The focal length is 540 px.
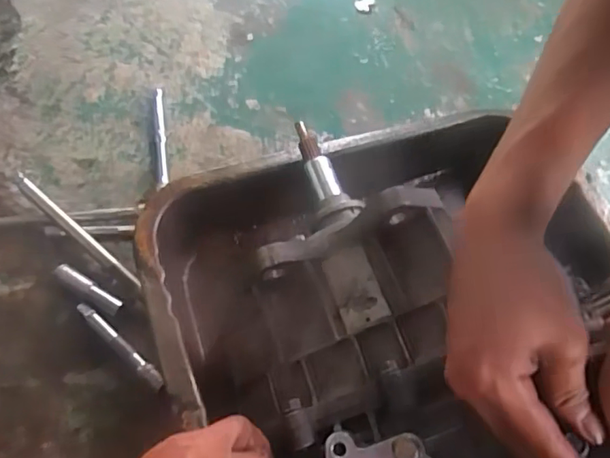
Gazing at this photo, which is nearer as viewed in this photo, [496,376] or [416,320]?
[496,376]

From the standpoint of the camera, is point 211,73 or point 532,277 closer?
point 532,277

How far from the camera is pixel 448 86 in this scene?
2.430 ft

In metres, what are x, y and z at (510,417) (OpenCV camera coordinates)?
(0.100, 0.092, 0.264)

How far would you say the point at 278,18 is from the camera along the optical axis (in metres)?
0.785

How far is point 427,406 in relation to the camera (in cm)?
33.9

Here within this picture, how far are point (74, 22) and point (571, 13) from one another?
2.264 feet

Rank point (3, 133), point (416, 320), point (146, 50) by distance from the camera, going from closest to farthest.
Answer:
point (416, 320) → point (3, 133) → point (146, 50)

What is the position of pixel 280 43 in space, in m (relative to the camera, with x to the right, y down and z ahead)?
(-0.034, -0.260, 0.760)

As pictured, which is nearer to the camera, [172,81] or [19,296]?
[19,296]

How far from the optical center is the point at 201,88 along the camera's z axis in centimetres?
70.8

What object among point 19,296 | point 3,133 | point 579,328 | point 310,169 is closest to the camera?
point 579,328

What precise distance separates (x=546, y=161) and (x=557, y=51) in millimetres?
67

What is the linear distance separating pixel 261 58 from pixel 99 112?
0.734 feet

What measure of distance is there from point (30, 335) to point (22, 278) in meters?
0.065

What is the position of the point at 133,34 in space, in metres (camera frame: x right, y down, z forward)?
(-0.237, -0.267, 0.745)

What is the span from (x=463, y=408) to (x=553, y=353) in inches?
3.75

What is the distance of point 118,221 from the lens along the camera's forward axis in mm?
593

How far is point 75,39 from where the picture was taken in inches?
29.58

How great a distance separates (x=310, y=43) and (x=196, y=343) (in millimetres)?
449

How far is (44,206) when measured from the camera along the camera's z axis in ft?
1.915

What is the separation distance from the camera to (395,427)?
34.3 cm

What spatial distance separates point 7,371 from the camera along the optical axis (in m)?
0.519
